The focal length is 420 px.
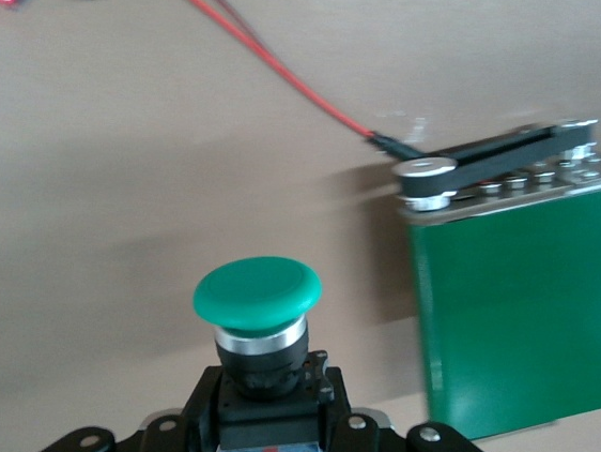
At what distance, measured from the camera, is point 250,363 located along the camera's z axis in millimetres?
121

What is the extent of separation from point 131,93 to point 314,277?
168 millimetres

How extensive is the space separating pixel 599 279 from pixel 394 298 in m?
0.122

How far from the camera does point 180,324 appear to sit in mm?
281

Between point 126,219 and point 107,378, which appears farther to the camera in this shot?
point 107,378

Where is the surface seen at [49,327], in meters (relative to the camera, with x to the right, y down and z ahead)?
(-0.166, 0.067, 0.270)

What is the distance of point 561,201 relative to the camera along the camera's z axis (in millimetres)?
209

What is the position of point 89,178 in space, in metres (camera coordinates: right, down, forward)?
(-0.124, -0.028, 0.243)

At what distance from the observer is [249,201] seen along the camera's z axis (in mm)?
259

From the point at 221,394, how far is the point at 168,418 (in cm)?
1.9

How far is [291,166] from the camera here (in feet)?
0.838

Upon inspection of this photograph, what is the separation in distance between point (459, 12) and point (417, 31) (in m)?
0.026

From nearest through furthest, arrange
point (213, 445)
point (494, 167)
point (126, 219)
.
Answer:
point (213, 445) → point (494, 167) → point (126, 219)

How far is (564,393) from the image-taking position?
25.0 centimetres

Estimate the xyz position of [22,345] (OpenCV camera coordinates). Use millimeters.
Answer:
(-185, 80, 272)

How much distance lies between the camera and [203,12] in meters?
0.222

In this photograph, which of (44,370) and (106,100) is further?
(44,370)

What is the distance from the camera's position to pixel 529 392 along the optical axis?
0.247m

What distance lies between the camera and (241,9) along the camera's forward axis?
8.79 inches

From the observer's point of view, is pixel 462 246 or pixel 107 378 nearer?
pixel 462 246

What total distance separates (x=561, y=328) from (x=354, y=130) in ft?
0.546

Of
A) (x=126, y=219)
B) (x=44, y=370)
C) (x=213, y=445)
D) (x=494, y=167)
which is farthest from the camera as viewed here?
(x=44, y=370)

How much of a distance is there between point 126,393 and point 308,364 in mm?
211
